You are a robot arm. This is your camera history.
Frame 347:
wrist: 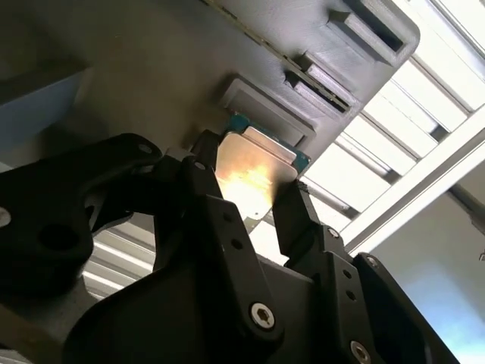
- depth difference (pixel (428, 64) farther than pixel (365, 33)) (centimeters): 3.6
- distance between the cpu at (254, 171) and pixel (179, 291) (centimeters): 8.2
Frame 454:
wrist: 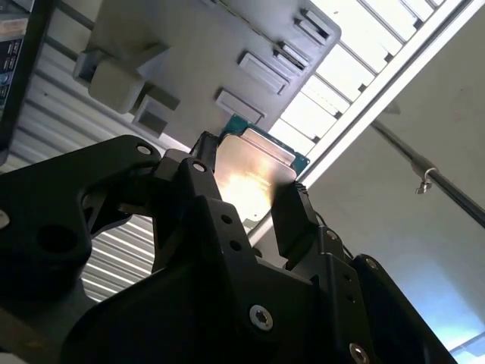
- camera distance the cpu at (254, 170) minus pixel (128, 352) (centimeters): 9.2
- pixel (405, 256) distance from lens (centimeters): 166.0
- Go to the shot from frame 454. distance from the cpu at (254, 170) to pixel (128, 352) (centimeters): 10.2
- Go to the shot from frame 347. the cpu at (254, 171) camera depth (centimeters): 14.3
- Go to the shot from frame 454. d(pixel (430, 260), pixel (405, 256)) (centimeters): 16.2
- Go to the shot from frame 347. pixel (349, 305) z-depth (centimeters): 7.9
